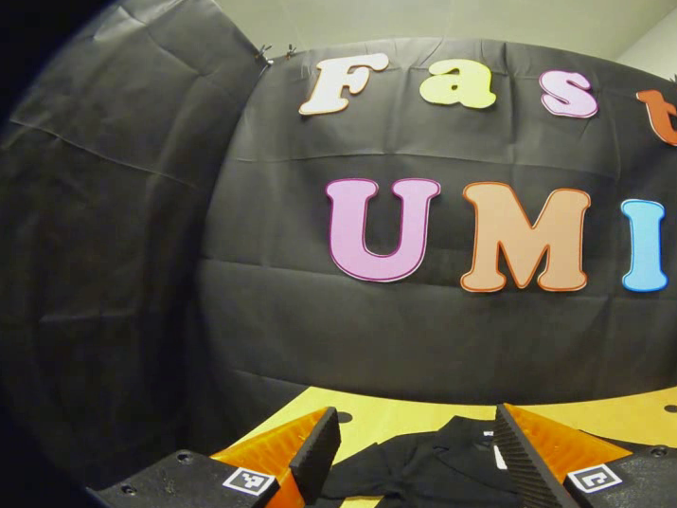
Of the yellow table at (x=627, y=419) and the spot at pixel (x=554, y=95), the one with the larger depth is the spot at pixel (x=554, y=95).
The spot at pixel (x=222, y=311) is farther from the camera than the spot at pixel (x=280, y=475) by 0.77m.
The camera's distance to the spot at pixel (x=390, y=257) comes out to 0.72m.
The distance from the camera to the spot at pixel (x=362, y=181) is 0.78m.
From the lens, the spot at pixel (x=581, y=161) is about 0.56m away.
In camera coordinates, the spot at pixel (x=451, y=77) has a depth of 0.73m.
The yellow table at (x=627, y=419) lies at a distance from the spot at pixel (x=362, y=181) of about 0.99m.
